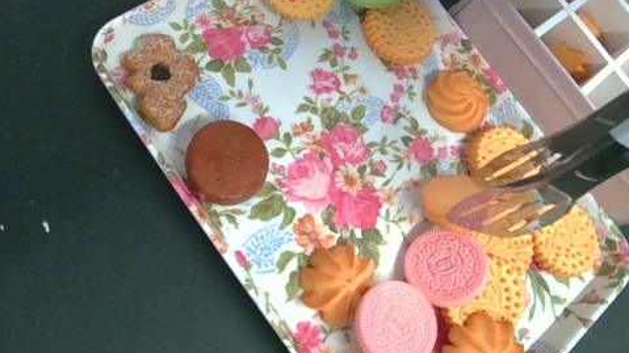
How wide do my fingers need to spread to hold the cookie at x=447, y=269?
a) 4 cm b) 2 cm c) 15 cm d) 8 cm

a) 4 cm

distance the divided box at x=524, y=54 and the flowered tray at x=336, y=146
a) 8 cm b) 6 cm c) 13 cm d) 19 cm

c) 13 cm

